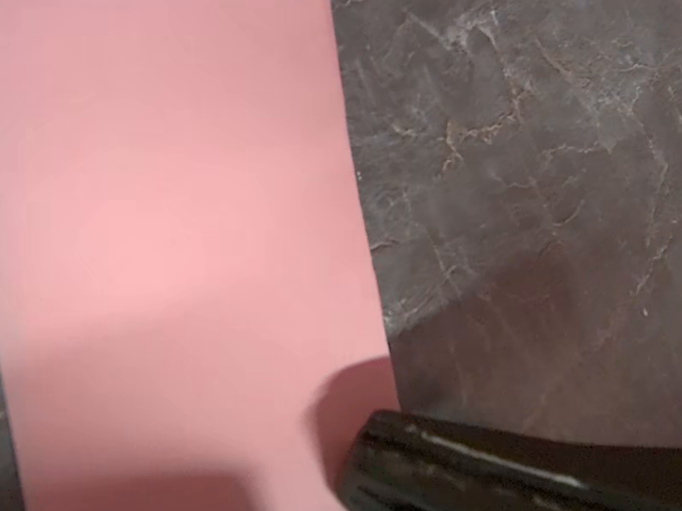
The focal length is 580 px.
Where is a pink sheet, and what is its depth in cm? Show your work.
Position in the image: (179, 276)
Edge pixels: (4, 386), (380, 318)
Apparent size = sqrt((380 - 4)^2 + (386 - 318)^2) = 382 px
True size ≈ 7.4 cm
Depth = focal length * true size / apparent size = 580 * 7.4 / 382 = 11.2 cm
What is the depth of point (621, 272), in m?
0.177
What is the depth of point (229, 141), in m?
0.115
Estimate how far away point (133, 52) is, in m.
0.108
